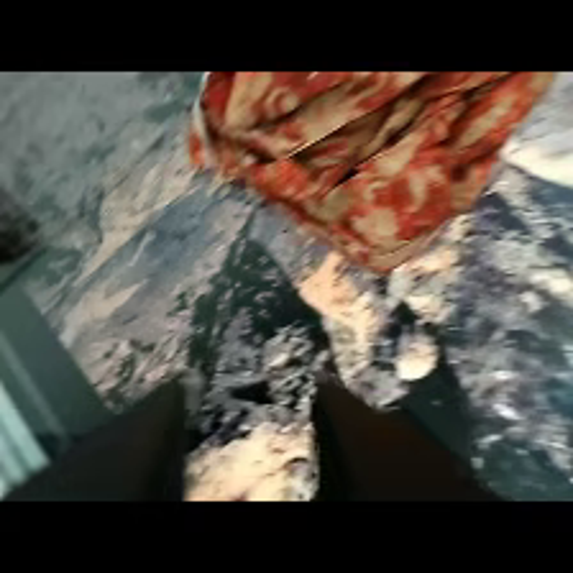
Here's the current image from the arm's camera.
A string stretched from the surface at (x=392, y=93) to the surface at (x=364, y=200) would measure 8.4 cm.
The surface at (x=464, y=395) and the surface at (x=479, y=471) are 5.6 cm apart.
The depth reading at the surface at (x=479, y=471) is 41.8 cm.
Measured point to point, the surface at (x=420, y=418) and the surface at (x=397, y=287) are 11.0 cm apart.
